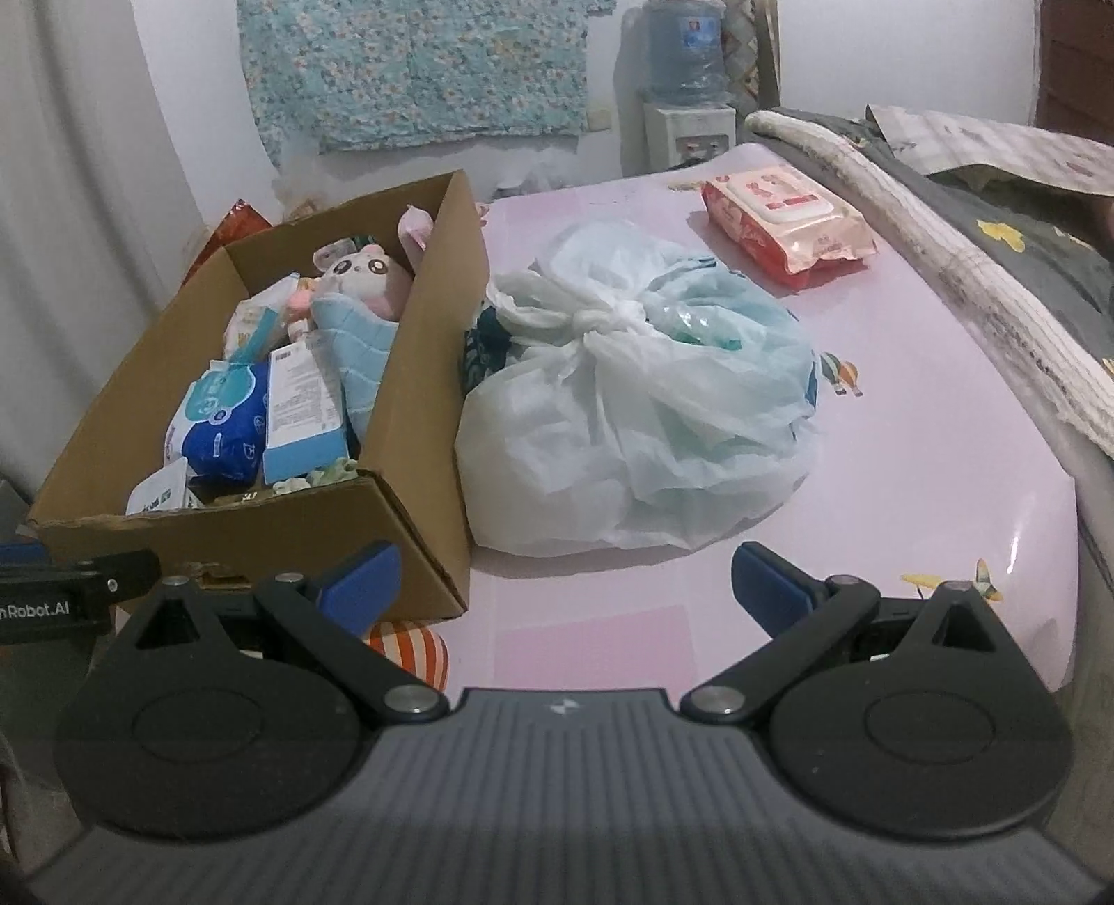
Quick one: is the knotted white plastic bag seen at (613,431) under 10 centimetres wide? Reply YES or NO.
NO
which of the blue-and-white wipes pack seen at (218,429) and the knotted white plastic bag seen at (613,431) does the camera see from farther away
the blue-and-white wipes pack
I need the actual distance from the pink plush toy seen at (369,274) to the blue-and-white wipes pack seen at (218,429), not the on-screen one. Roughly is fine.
approx. 19 centimetres
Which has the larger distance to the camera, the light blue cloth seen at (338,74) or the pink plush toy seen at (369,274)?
the light blue cloth
